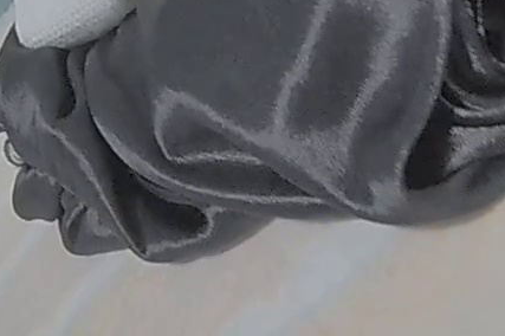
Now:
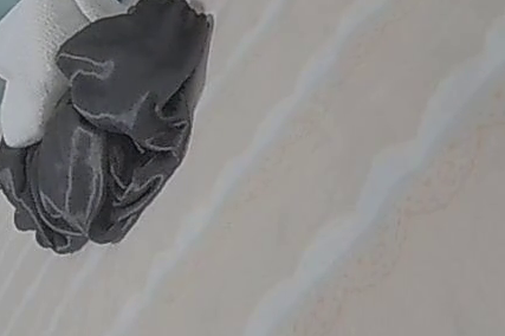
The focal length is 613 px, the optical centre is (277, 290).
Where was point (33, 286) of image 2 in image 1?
out of view
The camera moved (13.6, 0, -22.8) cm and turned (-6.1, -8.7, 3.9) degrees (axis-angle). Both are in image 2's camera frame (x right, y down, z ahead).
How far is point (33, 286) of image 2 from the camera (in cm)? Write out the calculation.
Same point in image 1: out of view, so can't triangulate
Depth by eye ≈ 45.1 cm
